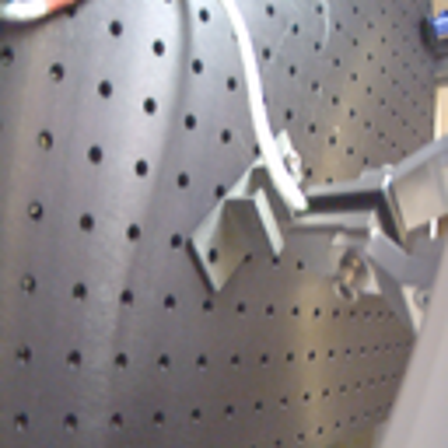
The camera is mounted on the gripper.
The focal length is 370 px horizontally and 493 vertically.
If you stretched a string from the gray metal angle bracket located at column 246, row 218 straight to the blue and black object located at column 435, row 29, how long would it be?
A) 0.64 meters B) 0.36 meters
B
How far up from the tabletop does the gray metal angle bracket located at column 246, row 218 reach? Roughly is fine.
0.03 meters
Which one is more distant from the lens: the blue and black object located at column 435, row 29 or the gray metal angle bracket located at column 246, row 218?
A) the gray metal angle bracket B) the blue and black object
B
